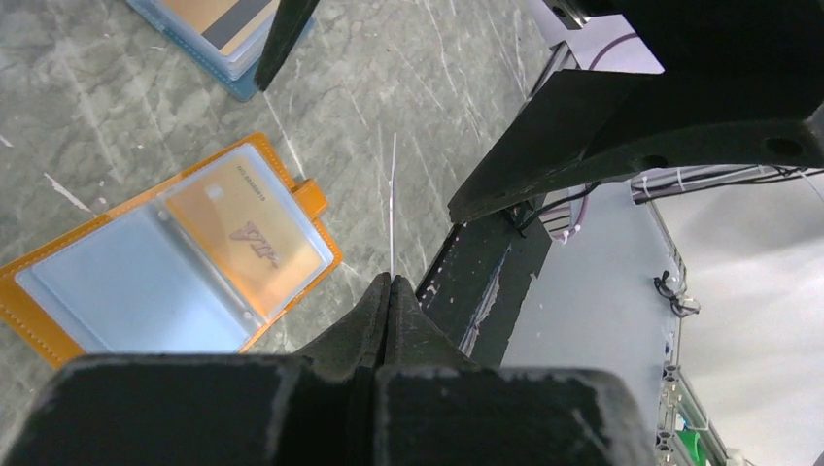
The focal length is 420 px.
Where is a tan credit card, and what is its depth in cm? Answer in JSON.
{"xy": [227, 209], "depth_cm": 24.4}
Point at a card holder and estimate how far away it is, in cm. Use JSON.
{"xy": [155, 282], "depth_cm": 21.6}
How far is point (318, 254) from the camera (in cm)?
27.8
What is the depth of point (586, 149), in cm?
13.6
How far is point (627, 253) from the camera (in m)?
0.685
